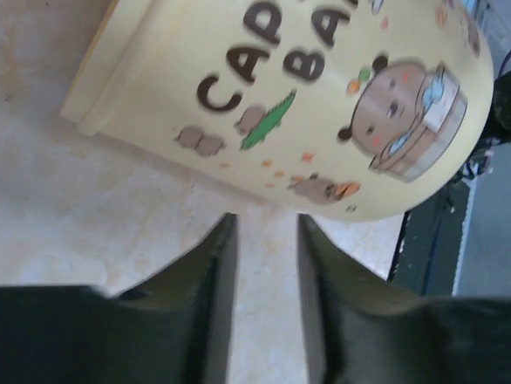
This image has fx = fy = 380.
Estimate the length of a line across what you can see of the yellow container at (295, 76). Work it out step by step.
Real size ≈ 25.5 cm
Edges: (69, 92), (491, 92)
Apparent size = 491 − 69 = 422 px
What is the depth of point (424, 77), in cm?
21.5
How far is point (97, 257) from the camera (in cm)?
30.2
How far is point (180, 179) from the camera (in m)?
0.349
